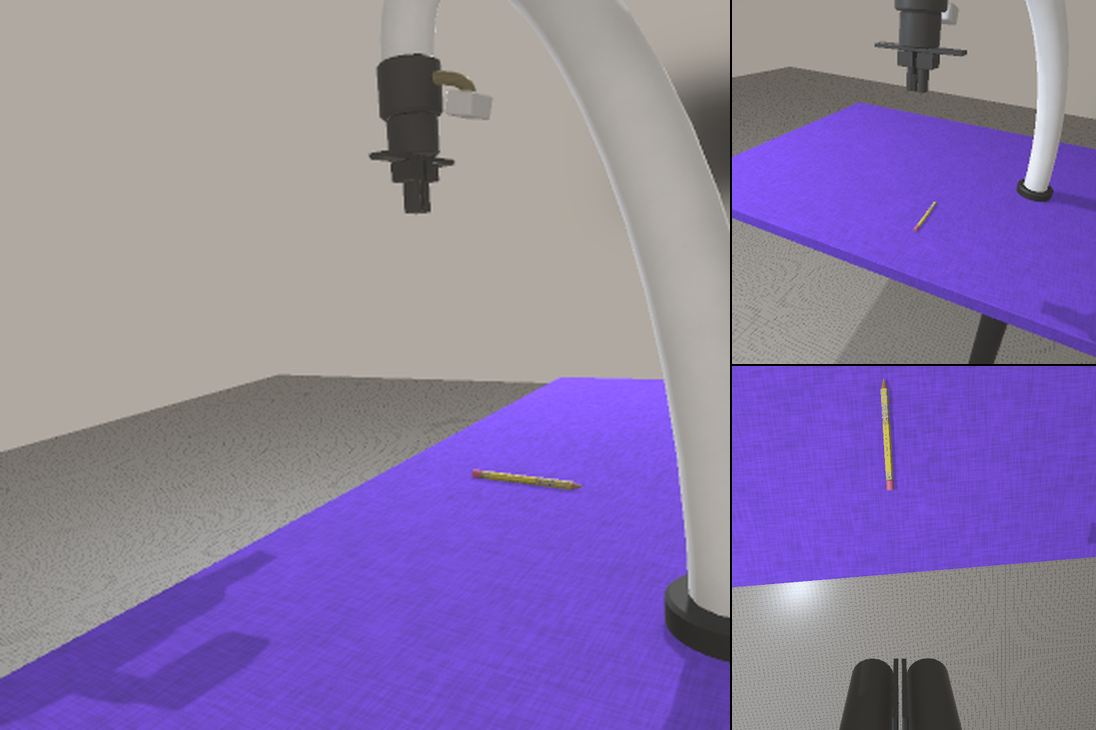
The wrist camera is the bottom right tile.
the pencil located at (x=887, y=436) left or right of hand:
left
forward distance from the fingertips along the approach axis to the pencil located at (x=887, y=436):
29.1 centimeters
